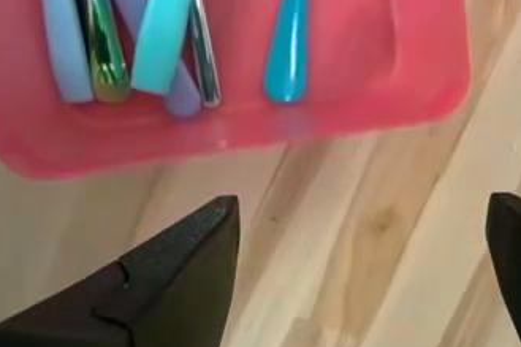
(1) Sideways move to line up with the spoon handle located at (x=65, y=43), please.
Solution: Left 125 mm.
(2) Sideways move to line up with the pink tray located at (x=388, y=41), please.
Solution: Right 27 mm.
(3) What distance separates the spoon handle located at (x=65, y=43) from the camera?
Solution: 232 mm.
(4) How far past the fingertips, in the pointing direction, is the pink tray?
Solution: 173 mm.
